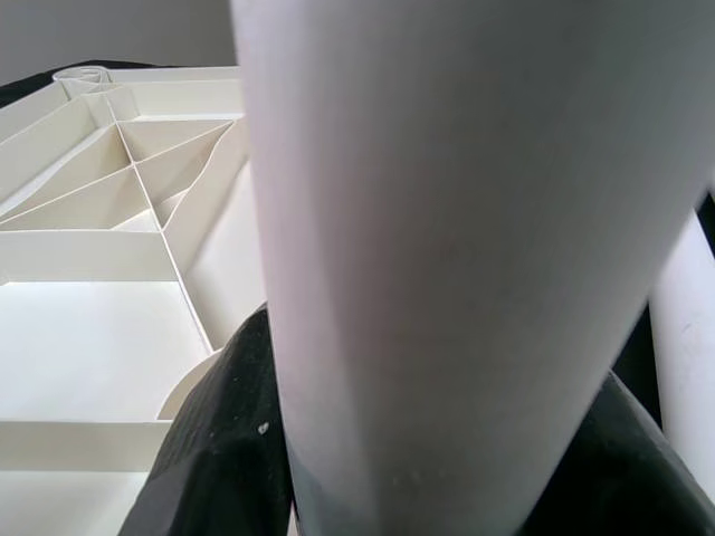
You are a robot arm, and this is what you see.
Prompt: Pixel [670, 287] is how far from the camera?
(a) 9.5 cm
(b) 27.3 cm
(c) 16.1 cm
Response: (c)

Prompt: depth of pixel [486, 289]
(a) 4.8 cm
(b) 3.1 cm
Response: (a)

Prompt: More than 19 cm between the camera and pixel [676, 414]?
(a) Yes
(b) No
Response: (b)

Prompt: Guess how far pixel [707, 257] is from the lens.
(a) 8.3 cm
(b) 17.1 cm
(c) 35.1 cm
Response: (b)

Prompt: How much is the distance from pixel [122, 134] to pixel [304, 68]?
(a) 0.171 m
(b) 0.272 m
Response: (b)

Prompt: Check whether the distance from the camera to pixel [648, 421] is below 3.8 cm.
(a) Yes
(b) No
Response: (b)

